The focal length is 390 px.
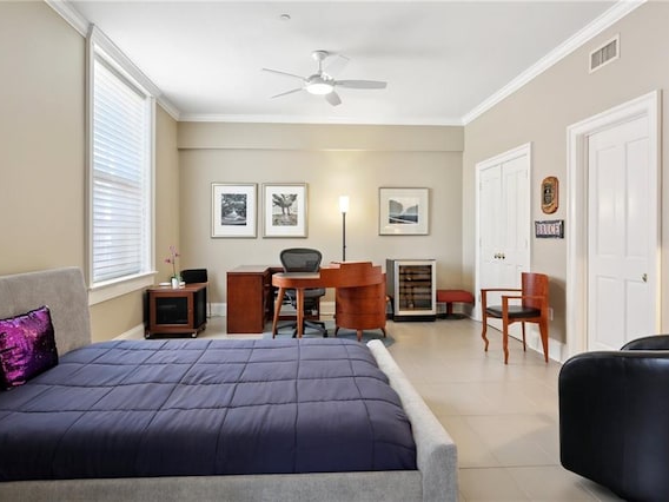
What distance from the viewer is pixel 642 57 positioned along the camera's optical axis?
287 centimetres

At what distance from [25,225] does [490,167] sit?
16.5ft

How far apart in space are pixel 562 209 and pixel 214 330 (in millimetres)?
4183

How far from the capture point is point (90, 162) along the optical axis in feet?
10.8

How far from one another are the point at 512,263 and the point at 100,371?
4.35m

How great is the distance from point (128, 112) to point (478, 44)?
3.62 metres

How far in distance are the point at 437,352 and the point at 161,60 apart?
410cm

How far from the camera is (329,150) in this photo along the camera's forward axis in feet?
19.2

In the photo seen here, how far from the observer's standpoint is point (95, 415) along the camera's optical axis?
1531 millimetres

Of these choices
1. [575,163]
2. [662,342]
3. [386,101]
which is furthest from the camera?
[386,101]

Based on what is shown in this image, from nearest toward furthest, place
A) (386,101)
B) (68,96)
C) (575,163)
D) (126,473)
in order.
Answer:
(126,473)
(68,96)
(575,163)
(386,101)

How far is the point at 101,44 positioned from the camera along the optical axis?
3.41 metres

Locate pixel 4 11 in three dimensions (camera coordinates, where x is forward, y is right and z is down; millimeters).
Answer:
(2374, -2051, -1488)

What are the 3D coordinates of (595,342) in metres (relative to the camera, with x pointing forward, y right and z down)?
(3.48, 2.31, 0.81)

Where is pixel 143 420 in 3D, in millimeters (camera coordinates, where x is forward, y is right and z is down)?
(1508, -751, 662)

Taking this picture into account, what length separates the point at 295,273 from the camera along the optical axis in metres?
4.67

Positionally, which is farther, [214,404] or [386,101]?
[386,101]

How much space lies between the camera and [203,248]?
5809 millimetres

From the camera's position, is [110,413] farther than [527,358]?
No

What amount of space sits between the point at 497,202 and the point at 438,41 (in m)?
2.30

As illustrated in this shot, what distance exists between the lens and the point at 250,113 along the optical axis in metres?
5.57

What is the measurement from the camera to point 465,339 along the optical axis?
4.60 meters

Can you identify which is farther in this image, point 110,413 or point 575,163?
point 575,163
